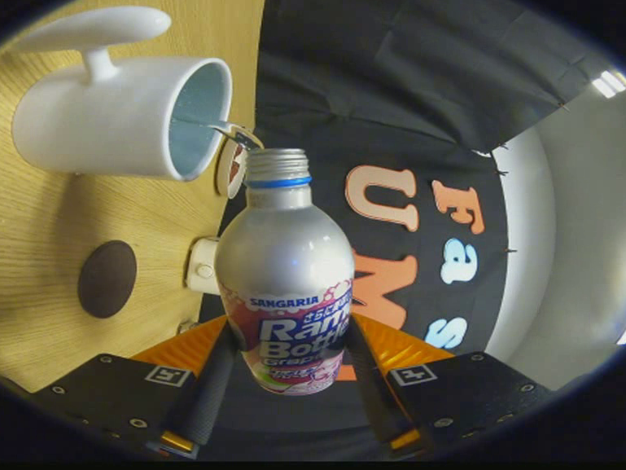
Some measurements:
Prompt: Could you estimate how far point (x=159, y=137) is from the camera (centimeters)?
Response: 7.3

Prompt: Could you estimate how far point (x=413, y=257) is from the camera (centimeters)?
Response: 93.6

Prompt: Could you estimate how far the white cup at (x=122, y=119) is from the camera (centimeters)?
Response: 6.8

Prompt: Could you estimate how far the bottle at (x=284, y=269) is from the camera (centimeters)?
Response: 9.6

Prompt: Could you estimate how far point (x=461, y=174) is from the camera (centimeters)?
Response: 102.1

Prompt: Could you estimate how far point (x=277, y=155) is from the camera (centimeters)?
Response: 9.7

